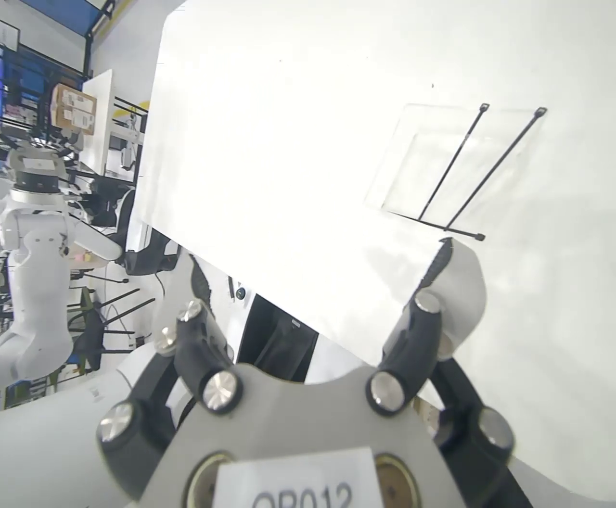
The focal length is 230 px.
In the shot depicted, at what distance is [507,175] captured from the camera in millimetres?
180

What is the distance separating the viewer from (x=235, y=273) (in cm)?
37.3

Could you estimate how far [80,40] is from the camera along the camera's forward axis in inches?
140.06

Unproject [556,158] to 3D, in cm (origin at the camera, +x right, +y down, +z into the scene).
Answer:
(18.6, -6.4, 16.5)

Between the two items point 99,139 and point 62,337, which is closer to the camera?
point 62,337

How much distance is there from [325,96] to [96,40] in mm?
5715

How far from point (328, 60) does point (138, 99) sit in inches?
125.33

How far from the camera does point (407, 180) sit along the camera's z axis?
0.738 ft

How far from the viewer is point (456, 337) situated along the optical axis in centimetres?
7.3

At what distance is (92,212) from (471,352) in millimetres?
3292

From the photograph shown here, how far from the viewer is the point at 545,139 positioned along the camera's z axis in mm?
169

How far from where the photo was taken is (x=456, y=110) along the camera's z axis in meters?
0.20

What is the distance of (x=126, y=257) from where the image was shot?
167.7cm

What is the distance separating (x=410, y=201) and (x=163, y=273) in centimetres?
249.7

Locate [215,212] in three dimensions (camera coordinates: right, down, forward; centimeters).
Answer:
(-18.4, -5.9, 42.0)

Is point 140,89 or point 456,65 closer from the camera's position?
point 456,65

